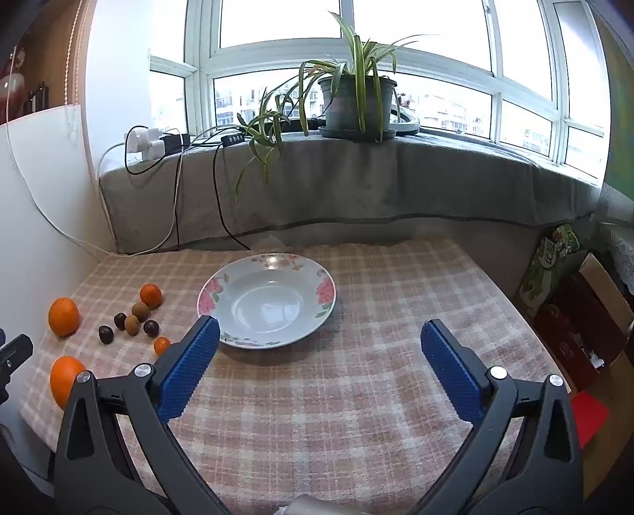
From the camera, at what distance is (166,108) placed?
73.0 cm

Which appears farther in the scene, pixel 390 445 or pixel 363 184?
pixel 363 184

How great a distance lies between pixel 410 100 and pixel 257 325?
4.050ft

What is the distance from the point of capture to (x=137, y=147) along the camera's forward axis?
1.170 ft

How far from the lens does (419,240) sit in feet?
1.543

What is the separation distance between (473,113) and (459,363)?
148.8 centimetres

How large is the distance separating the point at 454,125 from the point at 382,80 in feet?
3.393

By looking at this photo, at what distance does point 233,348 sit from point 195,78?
119.0 centimetres

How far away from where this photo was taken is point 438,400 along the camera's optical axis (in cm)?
18.6

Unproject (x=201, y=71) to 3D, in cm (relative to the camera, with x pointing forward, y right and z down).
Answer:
(82.6, -55.4, -85.2)

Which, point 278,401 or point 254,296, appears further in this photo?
point 254,296

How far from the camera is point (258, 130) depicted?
0.317 metres

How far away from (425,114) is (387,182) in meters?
0.971

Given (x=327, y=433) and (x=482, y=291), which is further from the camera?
(x=482, y=291)

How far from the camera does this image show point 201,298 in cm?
28.9

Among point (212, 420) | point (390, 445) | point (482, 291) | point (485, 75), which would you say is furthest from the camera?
point (485, 75)

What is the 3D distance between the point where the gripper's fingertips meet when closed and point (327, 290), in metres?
0.177

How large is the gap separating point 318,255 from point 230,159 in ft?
0.768

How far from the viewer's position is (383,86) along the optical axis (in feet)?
1.130

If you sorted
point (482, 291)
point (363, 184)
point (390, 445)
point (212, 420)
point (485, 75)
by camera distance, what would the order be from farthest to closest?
1. point (485, 75)
2. point (363, 184)
3. point (482, 291)
4. point (212, 420)
5. point (390, 445)

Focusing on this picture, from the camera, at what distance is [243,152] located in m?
0.387

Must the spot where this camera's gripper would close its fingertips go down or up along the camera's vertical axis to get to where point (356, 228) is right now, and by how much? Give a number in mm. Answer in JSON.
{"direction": "up", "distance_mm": 79}

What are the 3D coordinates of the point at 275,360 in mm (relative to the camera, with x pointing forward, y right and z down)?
(246, -47, 120)

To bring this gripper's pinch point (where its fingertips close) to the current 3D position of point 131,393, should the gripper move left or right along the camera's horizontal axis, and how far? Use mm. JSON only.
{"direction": "left", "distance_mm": 58}

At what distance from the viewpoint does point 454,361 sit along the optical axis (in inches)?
2.80

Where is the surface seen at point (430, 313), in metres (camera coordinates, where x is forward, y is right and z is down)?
(0.297, 0.152, 0.085)

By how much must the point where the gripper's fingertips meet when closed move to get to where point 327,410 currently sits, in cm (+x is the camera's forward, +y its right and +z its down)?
(6.4, 0.8, 11.3)
